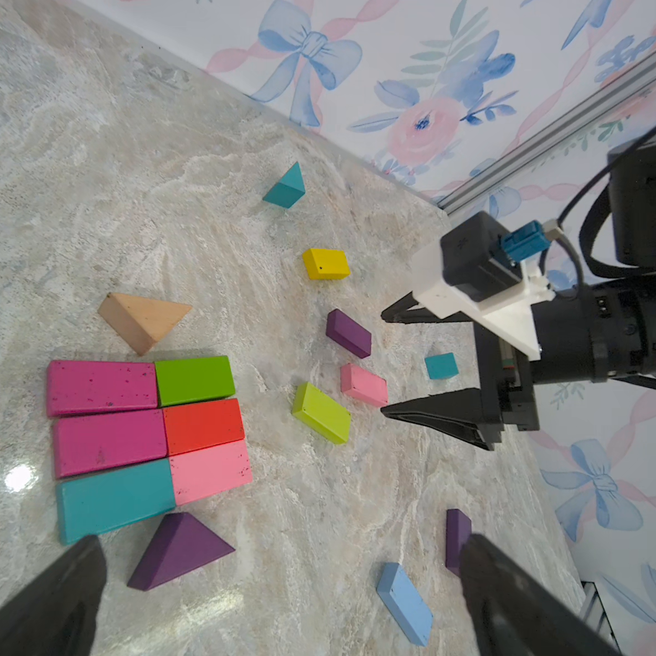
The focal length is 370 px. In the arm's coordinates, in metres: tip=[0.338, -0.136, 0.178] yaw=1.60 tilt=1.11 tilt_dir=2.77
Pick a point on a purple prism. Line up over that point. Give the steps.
Purple prism: at (184, 547)
Where the gripper would land: (103, 551)
Error right in the image ≈ 0.035 m
Error up in the image ≈ 0.002 m
Image right, in the arm's axes = (cos(yaw), sin(yaw)) = (cos(1.60), sin(1.60)) = (-0.029, 1.000)
Image up, in the arm's axes = (-sin(yaw), cos(yaw)) = (-1.000, -0.029)
Move = error right * image right + error up * image up = 0.035 * (-0.029, 1.000) + 0.002 * (-1.000, -0.029) = (-0.003, 0.035) m
Target = tip + move = (0.338, -0.136) + (-0.003, 0.035) = (0.335, -0.101) m
Distance to move = sqrt((-0.003)^2 + 0.035^2) = 0.035 m
Already lined up (within 0.02 m)? 0.035 >= 0.02, so no
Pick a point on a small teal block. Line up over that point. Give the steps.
Small teal block: at (102, 501)
Where the gripper would land: (103, 551)
Error right in the image ≈ -0.010 m
Error up in the image ≈ 0.022 m
Image right, in the arm's axes = (cos(yaw), sin(yaw)) = (cos(1.60), sin(1.60)) = (-0.029, 1.000)
Image up, in the arm's axes = (-sin(yaw), cos(yaw)) = (-1.000, -0.029)
Move = error right * image right + error up * image up = -0.010 * (-0.029, 1.000) + 0.022 * (-1.000, -0.029) = (-0.022, -0.011) m
Target = tip + move = (0.338, -0.136) + (-0.022, -0.011) = (0.316, -0.147) m
Distance to move = sqrt((-0.022)^2 + (-0.011)^2) = 0.025 m
Already lined up (within 0.02 m)? 0.025 >= 0.02, so no
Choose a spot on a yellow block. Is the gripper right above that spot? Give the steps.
Yellow block: at (324, 261)
Where the gripper would land: (103, 551)
Error right in the image ≈ 0.171 m
Error up in the image ≈ 0.268 m
Image right, in the arm's axes = (cos(yaw), sin(yaw)) = (cos(1.60), sin(1.60)) = (-0.029, 1.000)
Image up, in the arm's axes = (-sin(yaw), cos(yaw)) = (-1.000, -0.029)
Move = error right * image right + error up * image up = 0.171 * (-0.029, 1.000) + 0.268 * (-1.000, -0.029) = (-0.273, 0.163) m
Target = tip + move = (0.338, -0.136) + (-0.273, 0.163) = (0.065, 0.027) m
Distance to move = sqrt((-0.273)^2 + 0.163^2) = 0.318 m
Lined up (within 0.02 m)? 0.318 >= 0.02, so no
